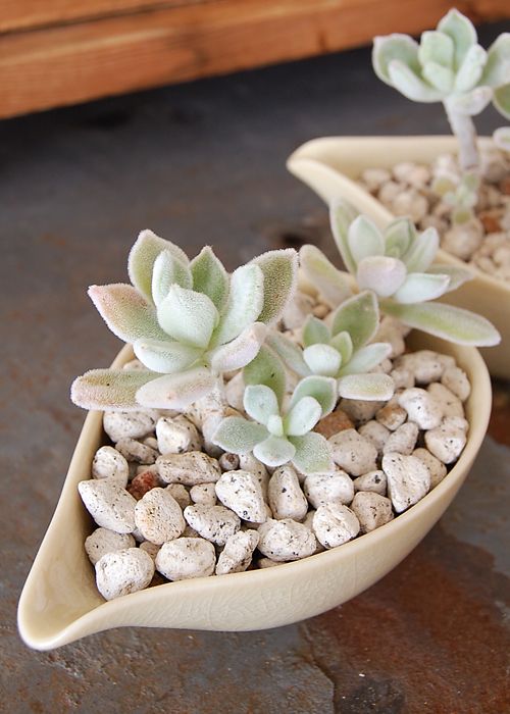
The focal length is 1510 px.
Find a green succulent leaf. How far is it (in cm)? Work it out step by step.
Location: (446, 322)
Endpoints: (381, 305), (500, 337)
Apparent span = √((500 - 381)² + (337 - 305)²) = 123 px
Actual span ≈ 4.3 cm
Depth = focal length × actual span / apparent span = 1510 × 4.3 / 123 = 52.8 cm
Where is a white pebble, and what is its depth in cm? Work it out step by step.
Location: (405, 479)
Endpoints: (400, 454), (411, 505)
Apparent span = √((411 - 400)² + (505 - 454)²) = 52 px
Actual span ≈ 1.7 cm
Depth = focal length × actual span / apparent span = 1510 × 1.7 / 52 = 49.4 cm
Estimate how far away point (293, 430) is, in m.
0.491
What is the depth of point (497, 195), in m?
0.654
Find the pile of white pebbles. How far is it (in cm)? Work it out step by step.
Location: (256, 502)
Endpoints: (88, 539), (461, 416)
Apparent span = √((461 - 88)² + (539 - 416)²) = 393 px
Actual span ≈ 12.9 cm
Depth = focal length × actual span / apparent span = 1510 × 12.9 / 393 = 49.6 cm
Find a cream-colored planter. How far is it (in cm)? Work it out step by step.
Location: (226, 596)
Endpoints: (18, 612), (459, 486)
Apparent span = √((459 - 18)² + (612 - 486)²) = 459 px
Actual span ≈ 14.3 cm
Depth = focal length × actual span / apparent span = 1510 × 14.3 / 459 = 47.0 cm
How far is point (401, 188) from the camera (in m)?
0.653
